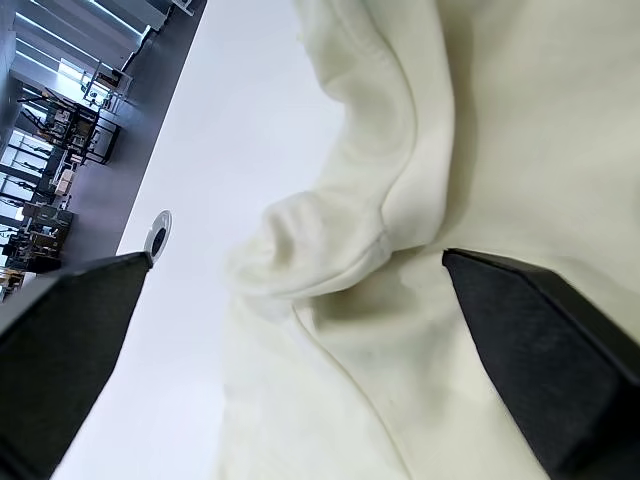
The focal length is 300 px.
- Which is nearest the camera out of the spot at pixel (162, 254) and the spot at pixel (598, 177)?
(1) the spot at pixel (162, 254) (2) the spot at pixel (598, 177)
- 2
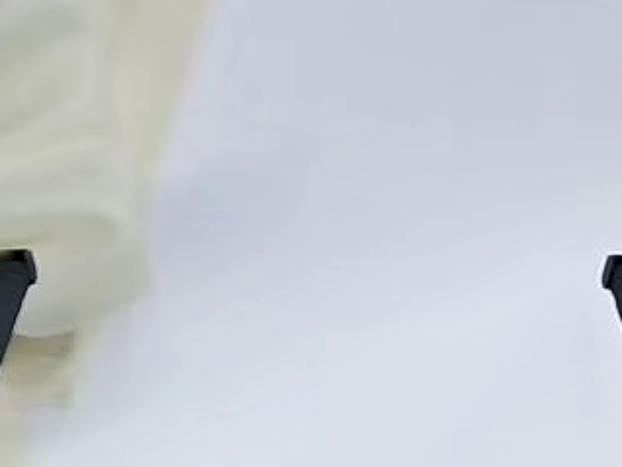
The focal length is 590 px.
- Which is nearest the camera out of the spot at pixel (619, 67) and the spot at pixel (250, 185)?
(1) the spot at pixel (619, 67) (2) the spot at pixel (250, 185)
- 2
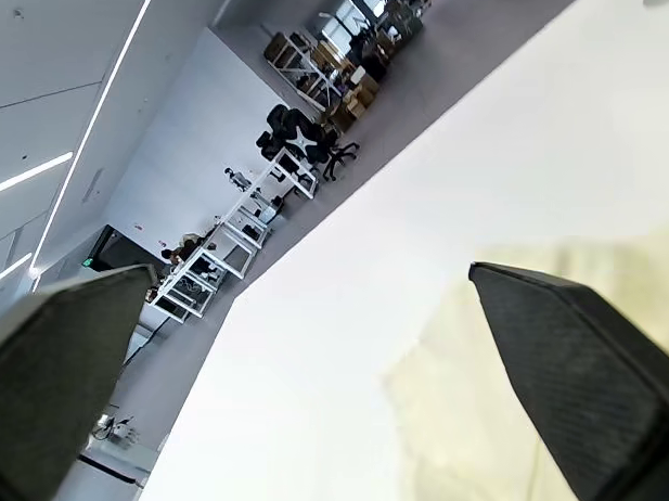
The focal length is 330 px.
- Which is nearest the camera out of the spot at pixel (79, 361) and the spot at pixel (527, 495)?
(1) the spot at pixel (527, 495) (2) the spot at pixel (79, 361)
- 2
